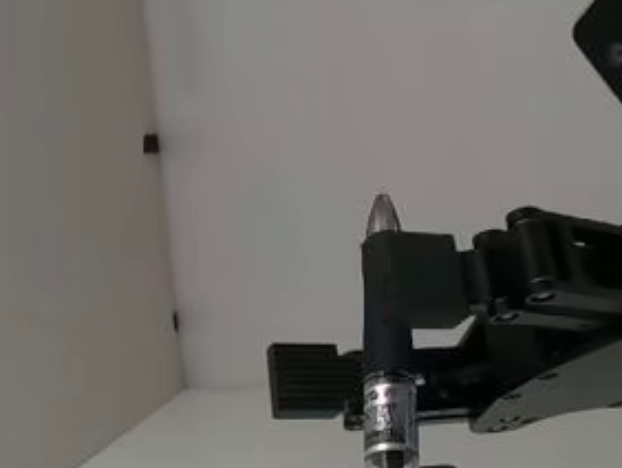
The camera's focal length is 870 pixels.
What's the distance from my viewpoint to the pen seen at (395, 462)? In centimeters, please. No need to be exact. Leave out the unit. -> 18
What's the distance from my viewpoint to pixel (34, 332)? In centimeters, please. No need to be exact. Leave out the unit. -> 68
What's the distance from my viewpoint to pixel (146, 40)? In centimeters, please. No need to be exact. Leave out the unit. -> 86
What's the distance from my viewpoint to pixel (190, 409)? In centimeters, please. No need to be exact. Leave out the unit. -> 88
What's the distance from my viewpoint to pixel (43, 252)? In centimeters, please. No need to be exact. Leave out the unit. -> 69
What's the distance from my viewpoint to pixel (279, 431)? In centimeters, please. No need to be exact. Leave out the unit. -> 80
